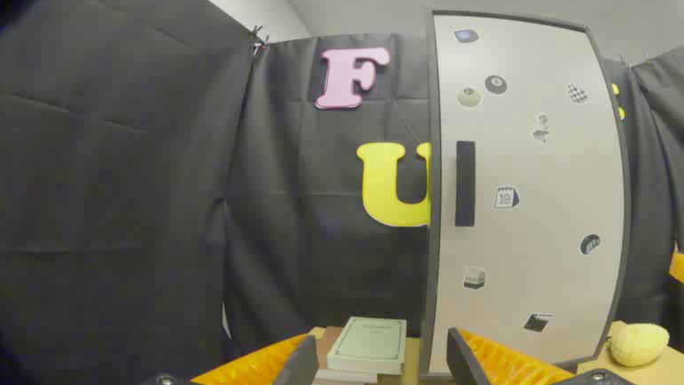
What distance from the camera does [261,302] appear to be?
3.465 feet

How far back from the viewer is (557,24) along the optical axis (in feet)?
1.270

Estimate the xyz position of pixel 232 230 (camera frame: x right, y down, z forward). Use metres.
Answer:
(-0.454, 0.172, 1.107)

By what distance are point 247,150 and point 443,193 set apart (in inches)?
36.41

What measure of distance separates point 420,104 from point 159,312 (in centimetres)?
129.0

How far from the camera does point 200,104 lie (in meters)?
1.112

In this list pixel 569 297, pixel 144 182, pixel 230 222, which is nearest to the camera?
pixel 569 297

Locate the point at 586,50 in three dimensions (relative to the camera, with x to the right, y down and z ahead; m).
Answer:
(0.504, -0.356, 0.364)

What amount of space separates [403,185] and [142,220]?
0.935 m

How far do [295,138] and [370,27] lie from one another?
2187 mm

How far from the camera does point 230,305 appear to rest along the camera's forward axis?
107.7cm

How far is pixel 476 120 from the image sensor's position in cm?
43.0

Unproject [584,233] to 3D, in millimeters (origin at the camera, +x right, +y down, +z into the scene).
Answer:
(412, 81, 354)

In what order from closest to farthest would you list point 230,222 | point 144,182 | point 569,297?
point 569,297, point 144,182, point 230,222

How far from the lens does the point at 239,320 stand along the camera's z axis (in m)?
1.066

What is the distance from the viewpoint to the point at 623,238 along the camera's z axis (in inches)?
12.55

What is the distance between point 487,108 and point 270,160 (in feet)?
2.920

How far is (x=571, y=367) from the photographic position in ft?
1.047

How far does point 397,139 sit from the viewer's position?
92.1 cm

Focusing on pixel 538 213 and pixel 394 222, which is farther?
pixel 394 222

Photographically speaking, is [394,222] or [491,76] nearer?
[491,76]

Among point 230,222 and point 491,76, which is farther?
point 230,222

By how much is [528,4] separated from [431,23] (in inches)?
94.83
